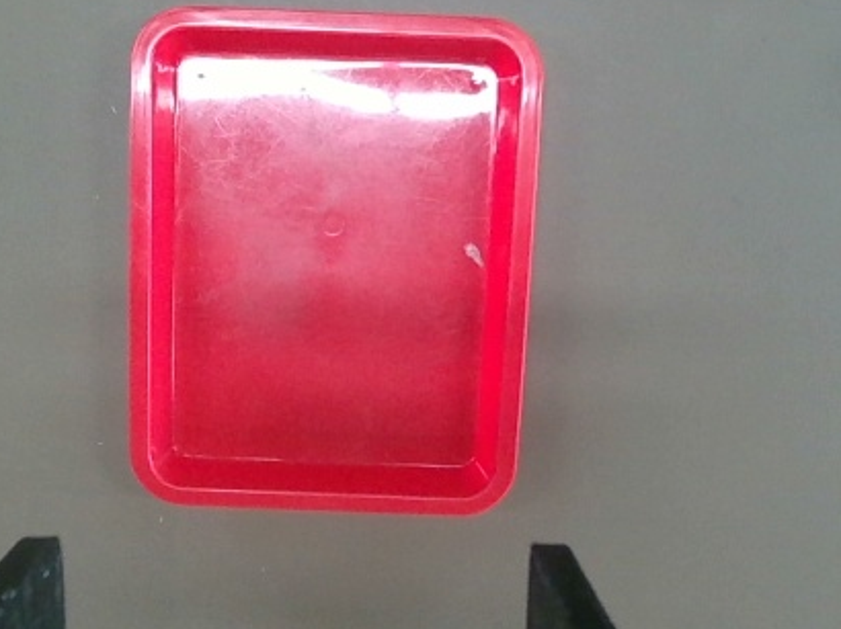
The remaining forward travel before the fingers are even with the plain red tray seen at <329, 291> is 39.5 cm.
